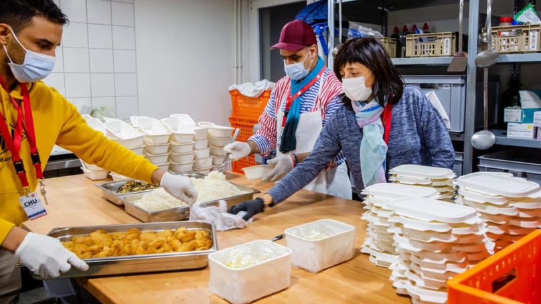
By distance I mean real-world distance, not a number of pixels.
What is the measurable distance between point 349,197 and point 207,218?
1.00 meters

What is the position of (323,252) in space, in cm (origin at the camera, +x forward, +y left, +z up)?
(144, -17, -32)

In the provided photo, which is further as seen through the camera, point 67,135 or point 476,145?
point 476,145

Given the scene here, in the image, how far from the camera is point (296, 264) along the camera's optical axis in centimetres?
148

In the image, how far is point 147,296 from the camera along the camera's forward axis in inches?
51.8

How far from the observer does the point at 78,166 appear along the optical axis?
3.56 metres

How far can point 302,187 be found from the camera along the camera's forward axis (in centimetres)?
221

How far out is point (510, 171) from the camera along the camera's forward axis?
2.81m

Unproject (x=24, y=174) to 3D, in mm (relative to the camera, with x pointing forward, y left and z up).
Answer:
(1654, 903, -82)

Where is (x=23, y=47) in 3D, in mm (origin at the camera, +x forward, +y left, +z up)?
(1581, 865, 368)

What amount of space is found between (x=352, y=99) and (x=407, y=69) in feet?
6.71

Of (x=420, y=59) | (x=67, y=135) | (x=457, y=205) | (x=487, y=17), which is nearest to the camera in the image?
(x=457, y=205)

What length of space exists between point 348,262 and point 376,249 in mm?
104

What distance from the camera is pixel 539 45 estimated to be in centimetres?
268

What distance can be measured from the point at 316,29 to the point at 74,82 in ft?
7.40

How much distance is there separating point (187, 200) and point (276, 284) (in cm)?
77

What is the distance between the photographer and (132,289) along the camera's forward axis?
1.37m

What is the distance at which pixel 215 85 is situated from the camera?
529 cm

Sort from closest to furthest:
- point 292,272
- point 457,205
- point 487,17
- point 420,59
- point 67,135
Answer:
point 457,205 < point 292,272 < point 67,135 < point 487,17 < point 420,59

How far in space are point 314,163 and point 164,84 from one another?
120 inches

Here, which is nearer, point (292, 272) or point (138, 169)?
point (292, 272)

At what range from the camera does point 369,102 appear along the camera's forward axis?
2096mm

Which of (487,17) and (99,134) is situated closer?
(99,134)
